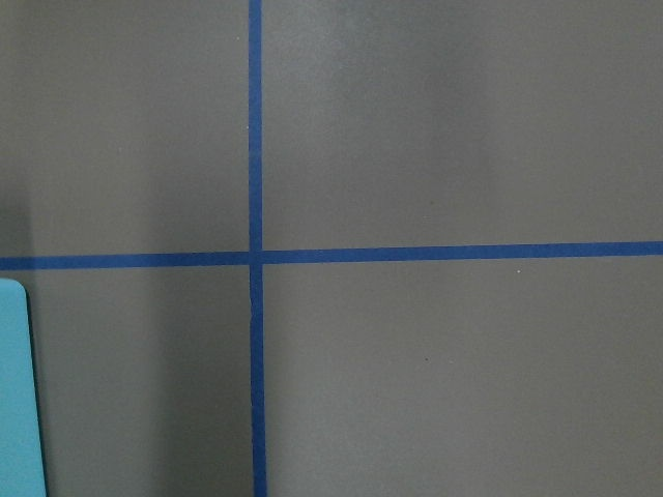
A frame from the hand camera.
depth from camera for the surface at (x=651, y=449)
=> about 13.5 inches
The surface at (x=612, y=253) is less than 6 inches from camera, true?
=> no
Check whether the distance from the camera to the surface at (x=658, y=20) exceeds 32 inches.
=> no
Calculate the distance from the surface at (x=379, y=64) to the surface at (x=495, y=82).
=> about 3.4 inches
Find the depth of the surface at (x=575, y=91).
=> about 13.7 inches
